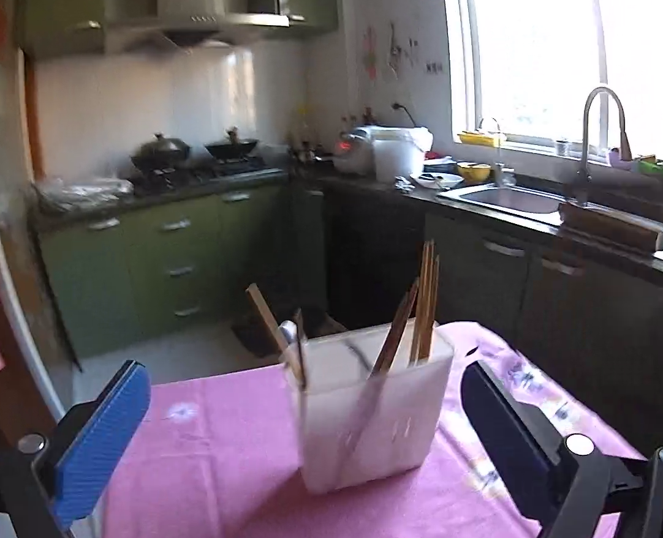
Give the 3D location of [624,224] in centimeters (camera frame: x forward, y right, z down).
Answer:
(70.9, 71.6, -10.2)

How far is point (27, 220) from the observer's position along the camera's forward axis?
1206mm

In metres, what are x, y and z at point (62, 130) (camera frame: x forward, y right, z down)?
(1.571, -1.454, -0.756)

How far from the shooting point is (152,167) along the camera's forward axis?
168.5cm

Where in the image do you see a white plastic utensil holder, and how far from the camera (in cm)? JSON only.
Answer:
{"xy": [372, 414], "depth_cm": 30.2}

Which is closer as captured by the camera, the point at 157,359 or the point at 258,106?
the point at 157,359

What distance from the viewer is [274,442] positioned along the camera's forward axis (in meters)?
0.41

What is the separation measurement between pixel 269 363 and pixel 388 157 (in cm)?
105.3

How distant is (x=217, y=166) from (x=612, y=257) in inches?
74.15

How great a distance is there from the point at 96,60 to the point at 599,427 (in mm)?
2440

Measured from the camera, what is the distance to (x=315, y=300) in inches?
79.14

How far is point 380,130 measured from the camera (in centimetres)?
145.8

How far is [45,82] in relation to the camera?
142.2 centimetres

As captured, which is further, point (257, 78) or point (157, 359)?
point (257, 78)

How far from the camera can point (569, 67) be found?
3.822 ft

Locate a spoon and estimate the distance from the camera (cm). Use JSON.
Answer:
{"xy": [290, 340], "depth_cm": 30.2}

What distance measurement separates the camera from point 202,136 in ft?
6.75

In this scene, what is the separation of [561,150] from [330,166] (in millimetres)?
1123

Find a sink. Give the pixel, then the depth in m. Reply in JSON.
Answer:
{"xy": [510, 196], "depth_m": 1.313}

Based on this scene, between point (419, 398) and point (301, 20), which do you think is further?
point (301, 20)
